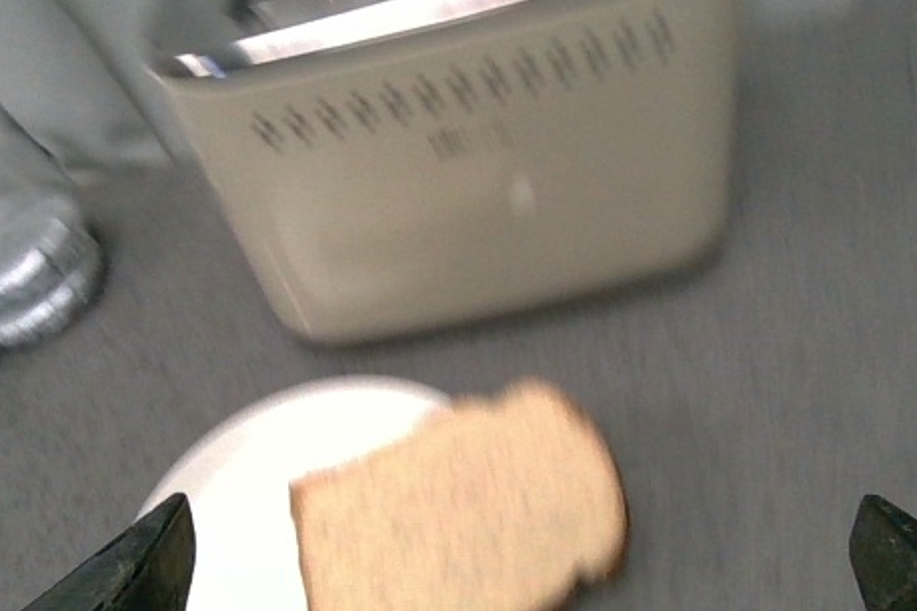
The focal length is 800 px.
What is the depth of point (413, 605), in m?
0.304
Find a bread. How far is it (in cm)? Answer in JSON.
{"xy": [461, 531], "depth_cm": 31.9}
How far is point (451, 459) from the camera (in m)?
0.342
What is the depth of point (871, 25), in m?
0.567
